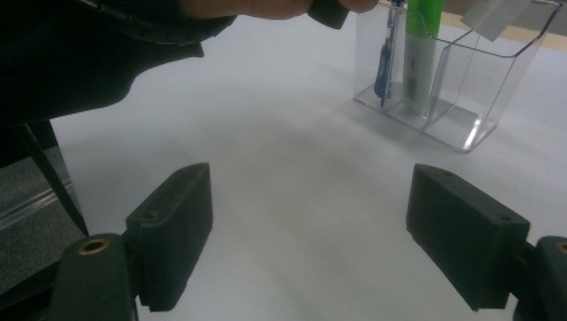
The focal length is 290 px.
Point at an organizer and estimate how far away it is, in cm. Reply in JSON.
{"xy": [437, 82], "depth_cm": 22.4}
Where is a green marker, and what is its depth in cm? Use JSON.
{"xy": [420, 43], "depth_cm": 21.8}
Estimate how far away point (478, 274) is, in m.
0.07
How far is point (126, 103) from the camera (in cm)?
35.6
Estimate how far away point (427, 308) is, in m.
0.16
